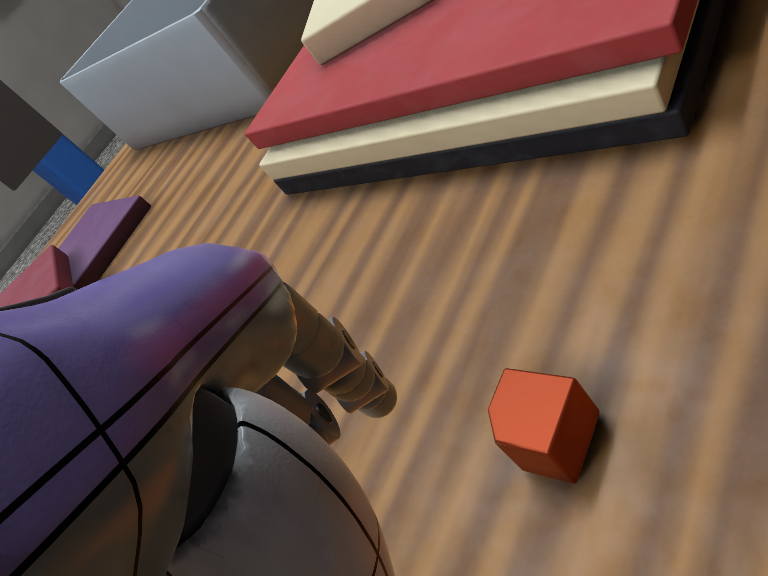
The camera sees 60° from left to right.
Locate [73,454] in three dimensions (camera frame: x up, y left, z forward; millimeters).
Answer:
(-16, 30, 64)

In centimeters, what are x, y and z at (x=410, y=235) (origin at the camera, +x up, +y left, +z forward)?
(4.4, -2.2, 55.7)

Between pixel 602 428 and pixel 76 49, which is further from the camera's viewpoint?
pixel 76 49

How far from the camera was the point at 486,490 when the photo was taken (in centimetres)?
37.2

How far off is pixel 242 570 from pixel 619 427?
0.304 meters

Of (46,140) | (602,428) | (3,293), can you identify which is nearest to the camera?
(602,428)

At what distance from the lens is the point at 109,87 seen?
3.357 ft

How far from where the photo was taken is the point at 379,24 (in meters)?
0.644

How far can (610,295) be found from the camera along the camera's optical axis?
404mm

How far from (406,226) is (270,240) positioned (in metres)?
0.185

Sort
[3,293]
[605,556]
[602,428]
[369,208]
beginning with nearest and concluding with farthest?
[605,556], [602,428], [369,208], [3,293]

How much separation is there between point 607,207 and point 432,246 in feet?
0.465

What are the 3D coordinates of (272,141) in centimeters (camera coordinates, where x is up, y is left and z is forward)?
(15.3, 11.6, 68.6)

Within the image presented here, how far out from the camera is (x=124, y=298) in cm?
9.2

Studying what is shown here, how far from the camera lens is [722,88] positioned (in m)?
0.456

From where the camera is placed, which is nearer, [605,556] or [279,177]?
[605,556]

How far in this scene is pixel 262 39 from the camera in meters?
0.871

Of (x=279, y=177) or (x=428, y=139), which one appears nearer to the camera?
(x=428, y=139)

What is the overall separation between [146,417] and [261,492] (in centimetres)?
2.0

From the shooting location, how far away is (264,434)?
0.089 meters

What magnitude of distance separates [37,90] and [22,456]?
4.827 metres

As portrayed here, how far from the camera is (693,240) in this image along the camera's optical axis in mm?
394

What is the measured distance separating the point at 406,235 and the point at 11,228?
4.223 m
